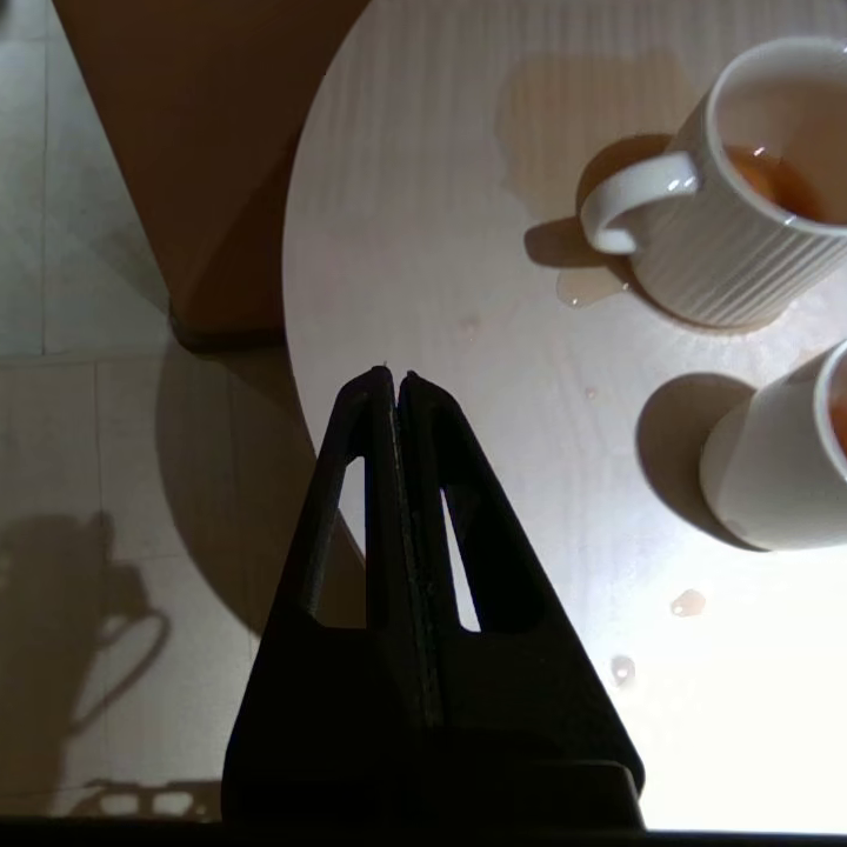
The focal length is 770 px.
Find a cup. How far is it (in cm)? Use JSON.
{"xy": [793, 168], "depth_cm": 38.0}
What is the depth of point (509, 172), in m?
0.422
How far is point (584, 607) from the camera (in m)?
0.352
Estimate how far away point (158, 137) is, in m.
0.758
